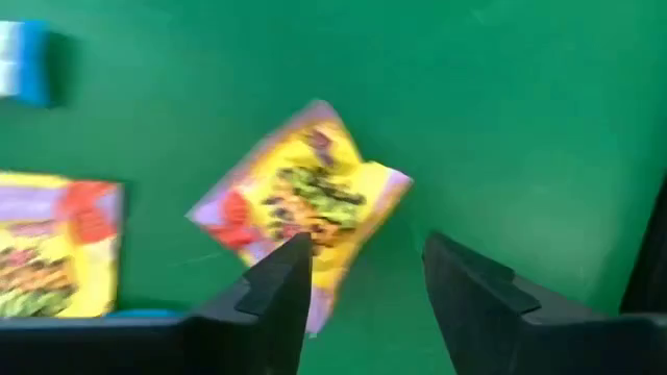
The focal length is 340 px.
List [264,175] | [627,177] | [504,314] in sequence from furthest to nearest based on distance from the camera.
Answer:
1. [627,177]
2. [264,175]
3. [504,314]

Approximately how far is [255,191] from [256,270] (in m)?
0.062

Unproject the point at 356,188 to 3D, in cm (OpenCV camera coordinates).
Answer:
(0.7, 0.0, 13.4)

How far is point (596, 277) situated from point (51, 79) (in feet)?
0.860

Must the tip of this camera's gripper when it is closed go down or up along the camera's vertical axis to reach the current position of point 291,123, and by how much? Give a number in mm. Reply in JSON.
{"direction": "up", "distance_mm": 47}

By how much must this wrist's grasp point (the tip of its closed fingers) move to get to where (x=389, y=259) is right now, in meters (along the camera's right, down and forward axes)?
(0.012, 0.015, 0.046)

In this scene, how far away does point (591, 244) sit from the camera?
156mm

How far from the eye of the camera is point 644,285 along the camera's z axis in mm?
156

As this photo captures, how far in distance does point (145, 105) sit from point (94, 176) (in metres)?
0.039

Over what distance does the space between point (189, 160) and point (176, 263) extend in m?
0.047

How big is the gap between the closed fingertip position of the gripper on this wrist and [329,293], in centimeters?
3.8

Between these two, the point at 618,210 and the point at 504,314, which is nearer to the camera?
the point at 504,314

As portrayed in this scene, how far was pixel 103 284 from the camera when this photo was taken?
14.7cm

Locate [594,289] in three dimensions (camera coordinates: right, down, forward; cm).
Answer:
(12.1, 4.8, 15.8)

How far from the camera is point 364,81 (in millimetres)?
148

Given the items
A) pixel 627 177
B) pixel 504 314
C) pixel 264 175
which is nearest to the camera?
pixel 504 314

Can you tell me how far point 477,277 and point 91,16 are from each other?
17.9cm

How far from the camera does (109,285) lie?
0.488ft

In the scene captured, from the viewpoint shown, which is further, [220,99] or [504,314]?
[220,99]

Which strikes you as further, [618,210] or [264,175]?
[618,210]

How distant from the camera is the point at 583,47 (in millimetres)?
148

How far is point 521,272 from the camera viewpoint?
157mm

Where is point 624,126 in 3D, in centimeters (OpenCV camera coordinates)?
(13.0, -2.8, 15.1)

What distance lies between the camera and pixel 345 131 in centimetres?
14.9

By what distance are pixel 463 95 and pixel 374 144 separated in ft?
0.147

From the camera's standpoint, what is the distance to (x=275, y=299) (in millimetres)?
64

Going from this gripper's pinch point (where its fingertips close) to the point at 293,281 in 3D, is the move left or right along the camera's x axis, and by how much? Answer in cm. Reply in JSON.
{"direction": "left", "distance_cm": 2.1}
